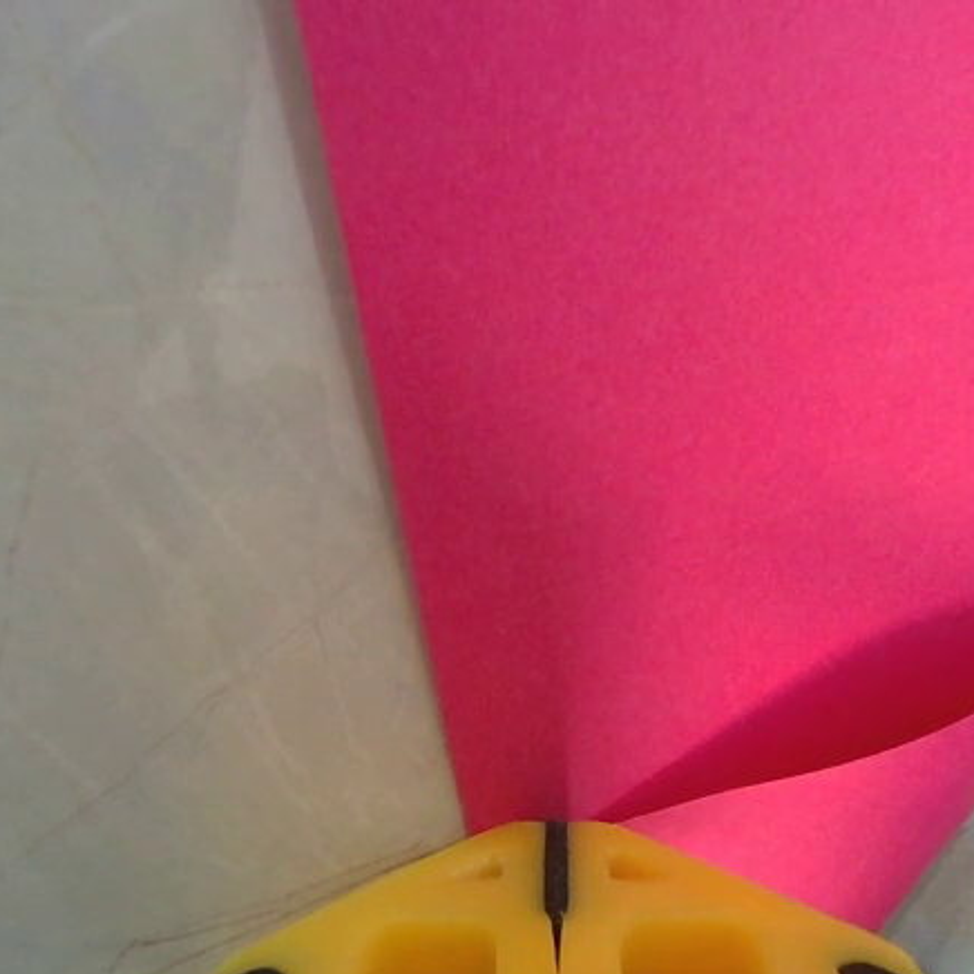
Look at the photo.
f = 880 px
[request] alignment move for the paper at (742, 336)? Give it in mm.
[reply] Right 17 mm, then up 54 mm.
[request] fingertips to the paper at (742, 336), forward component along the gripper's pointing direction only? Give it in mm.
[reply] 13 mm.
